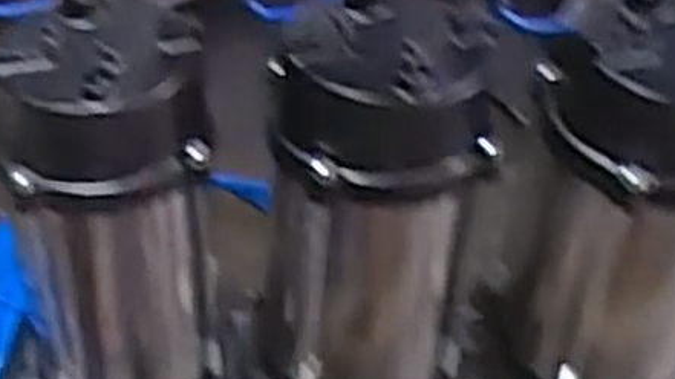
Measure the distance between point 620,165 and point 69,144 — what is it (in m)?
0.284

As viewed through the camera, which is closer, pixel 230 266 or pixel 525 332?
pixel 525 332

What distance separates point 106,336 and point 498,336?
0.895 ft

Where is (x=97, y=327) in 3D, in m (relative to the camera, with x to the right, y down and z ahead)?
(-0.139, 0.080, 0.666)

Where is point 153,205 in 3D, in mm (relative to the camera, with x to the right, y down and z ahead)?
(-98, 9, 615)

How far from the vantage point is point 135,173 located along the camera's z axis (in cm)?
59.3

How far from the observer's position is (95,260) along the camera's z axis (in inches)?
24.67

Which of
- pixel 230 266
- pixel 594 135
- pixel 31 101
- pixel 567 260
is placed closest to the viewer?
pixel 31 101

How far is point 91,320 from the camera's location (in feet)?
2.185

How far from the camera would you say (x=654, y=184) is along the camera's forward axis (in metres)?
0.616

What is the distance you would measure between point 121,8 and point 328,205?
155 millimetres

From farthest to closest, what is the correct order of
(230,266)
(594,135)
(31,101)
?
(230,266) → (594,135) → (31,101)

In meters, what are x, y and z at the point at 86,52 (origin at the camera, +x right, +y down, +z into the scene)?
(-0.132, -0.072, 0.602)

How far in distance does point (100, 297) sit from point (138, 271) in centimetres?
2.6

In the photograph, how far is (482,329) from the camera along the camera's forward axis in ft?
2.630

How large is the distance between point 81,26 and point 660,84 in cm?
30.5

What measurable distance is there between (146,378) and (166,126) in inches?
7.51

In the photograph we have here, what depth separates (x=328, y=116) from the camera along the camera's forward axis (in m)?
0.655

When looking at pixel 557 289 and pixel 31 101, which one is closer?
pixel 31 101

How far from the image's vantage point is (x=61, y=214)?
603 mm

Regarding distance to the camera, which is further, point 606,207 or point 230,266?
point 230,266

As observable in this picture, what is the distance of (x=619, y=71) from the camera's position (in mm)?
619

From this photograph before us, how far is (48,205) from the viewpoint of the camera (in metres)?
0.599
